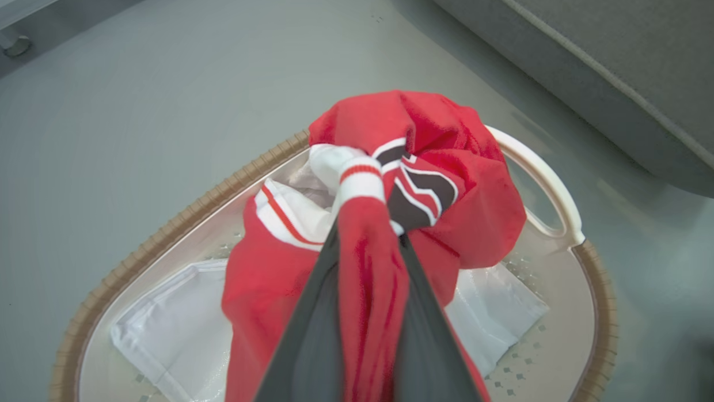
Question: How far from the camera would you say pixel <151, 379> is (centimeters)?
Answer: It's about 18.1cm away.

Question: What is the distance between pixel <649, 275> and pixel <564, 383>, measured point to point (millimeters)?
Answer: The distance is about 291mm.

